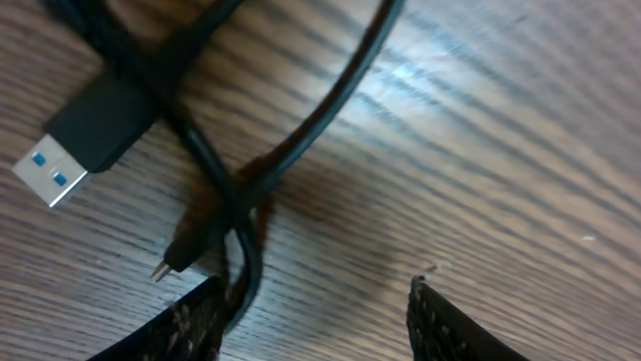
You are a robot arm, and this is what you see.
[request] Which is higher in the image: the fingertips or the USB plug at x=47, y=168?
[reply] the USB plug at x=47, y=168
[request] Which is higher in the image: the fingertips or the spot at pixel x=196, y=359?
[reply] the fingertips
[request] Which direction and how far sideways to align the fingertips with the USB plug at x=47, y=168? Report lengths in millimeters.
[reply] left 61 millimeters
